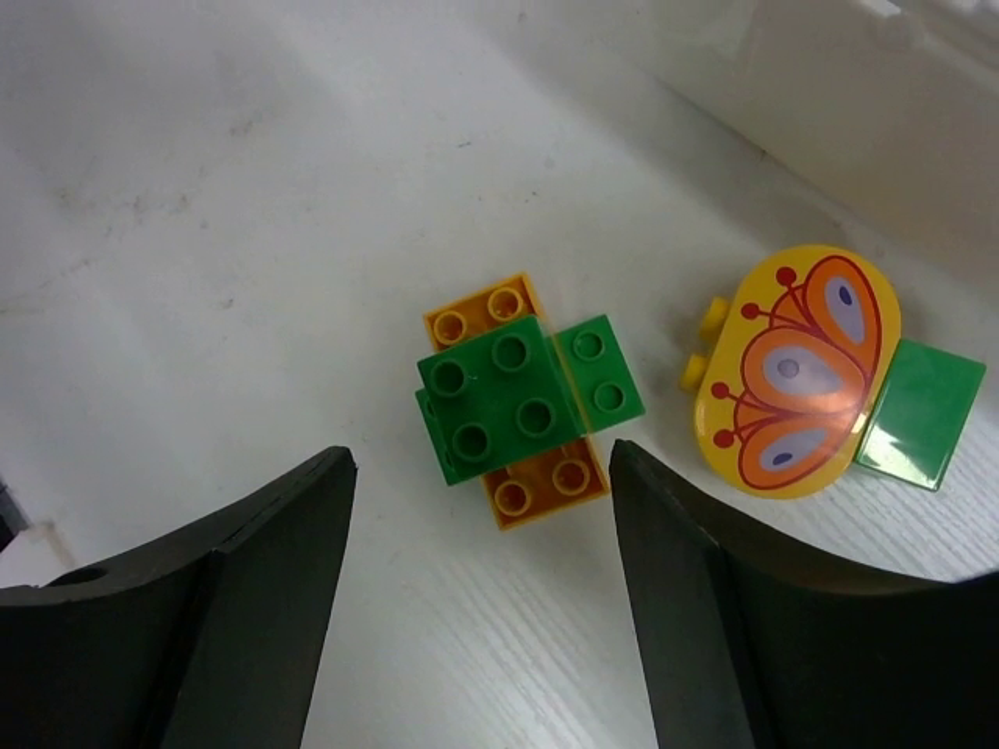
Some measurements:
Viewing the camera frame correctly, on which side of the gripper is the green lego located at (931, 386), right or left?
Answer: right
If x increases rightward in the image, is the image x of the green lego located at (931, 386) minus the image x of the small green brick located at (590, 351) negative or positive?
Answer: positive
